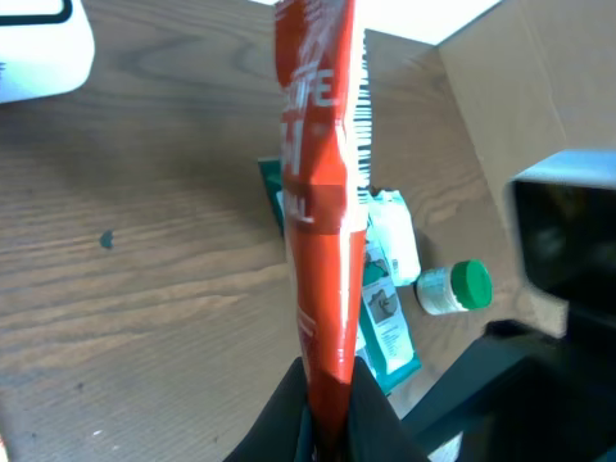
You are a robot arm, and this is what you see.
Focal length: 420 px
3D dist pixel [54, 390] to pixel [583, 236]: 329 mm
depth to pixel [377, 153]: 628 mm
pixel [312, 304] depth value: 62 mm
d_depth(pixel [462, 85], pixel [87, 200]): 513 mm
